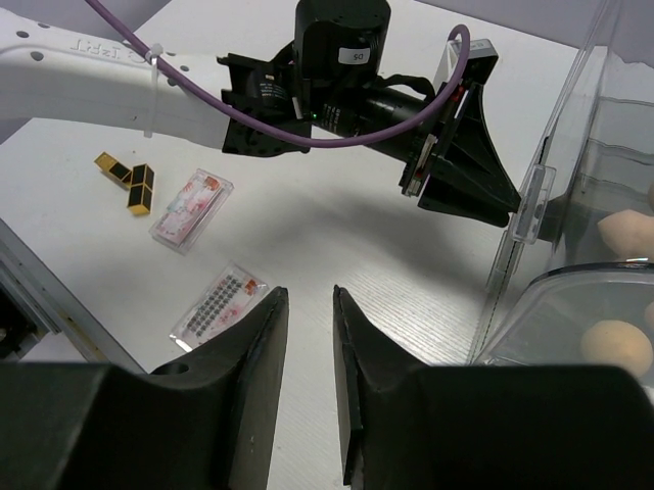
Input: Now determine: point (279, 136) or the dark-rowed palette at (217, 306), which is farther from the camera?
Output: the dark-rowed palette at (217, 306)
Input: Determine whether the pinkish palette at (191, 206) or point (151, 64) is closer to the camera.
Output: point (151, 64)
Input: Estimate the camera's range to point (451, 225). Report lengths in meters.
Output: 0.479 meters
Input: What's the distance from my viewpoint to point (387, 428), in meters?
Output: 0.051 meters
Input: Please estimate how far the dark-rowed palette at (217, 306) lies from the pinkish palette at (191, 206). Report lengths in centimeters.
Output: 15.2 centimeters
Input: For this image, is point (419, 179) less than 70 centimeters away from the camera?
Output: yep
